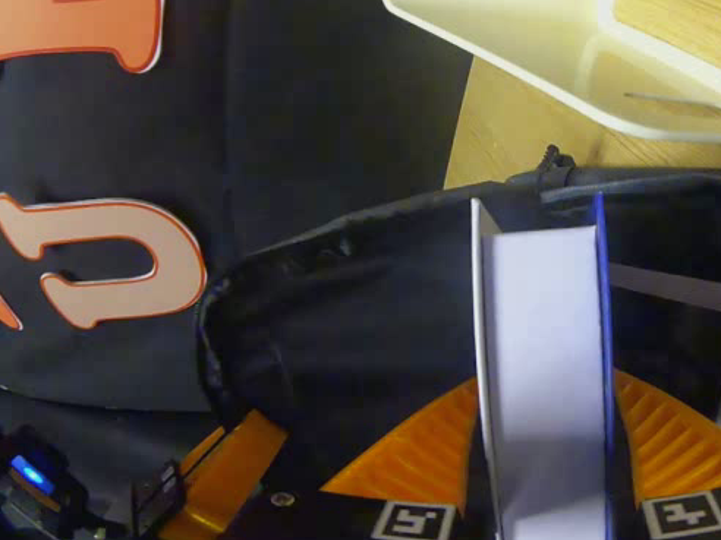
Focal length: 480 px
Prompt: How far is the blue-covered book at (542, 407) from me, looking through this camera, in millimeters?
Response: Close to 94mm.

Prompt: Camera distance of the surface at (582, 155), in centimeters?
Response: Roughly 37cm from the viewpoint.

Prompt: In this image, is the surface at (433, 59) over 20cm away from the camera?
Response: yep

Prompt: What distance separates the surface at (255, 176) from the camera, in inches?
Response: 24in or so.

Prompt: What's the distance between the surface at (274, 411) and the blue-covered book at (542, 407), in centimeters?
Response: I get 20cm.

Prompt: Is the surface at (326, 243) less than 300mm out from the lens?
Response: yep

